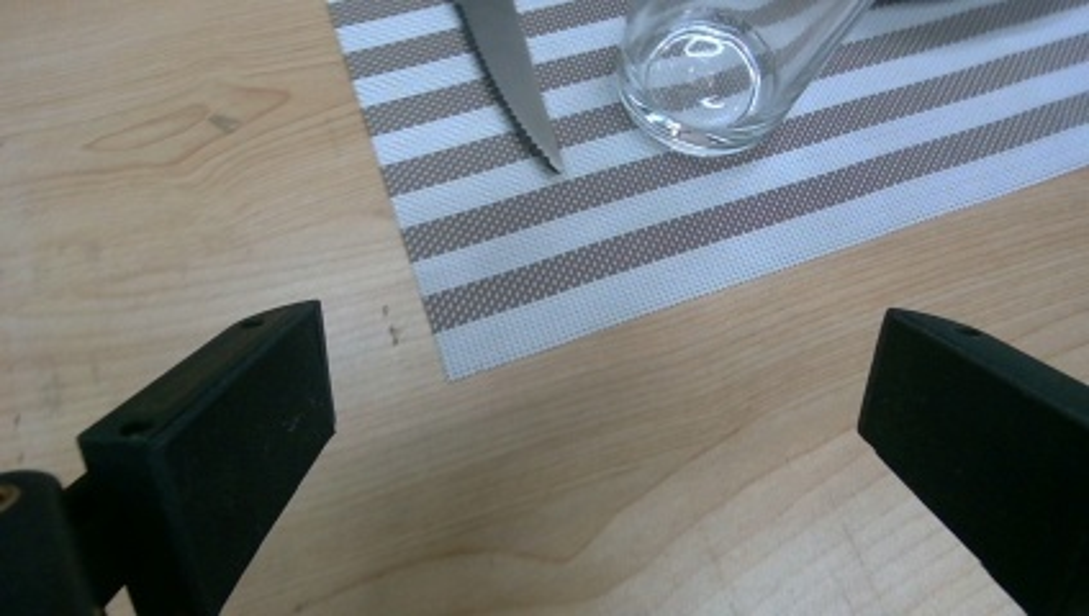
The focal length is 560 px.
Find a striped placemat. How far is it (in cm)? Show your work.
Position in the image: (938, 119)
Endpoints: (389, 188), (1015, 188)
Apparent size = 1015 − 389 = 626 px
Actual size ≈ 20.4 cm
Distance = focal length × actual size ÷ apparent size = 560 × 20.4 ÷ 626 = 18.2 cm
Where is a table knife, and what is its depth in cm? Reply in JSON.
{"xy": [512, 65], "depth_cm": 18.1}
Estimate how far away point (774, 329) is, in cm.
16.4
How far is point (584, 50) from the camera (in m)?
0.190
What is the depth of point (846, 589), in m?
0.144
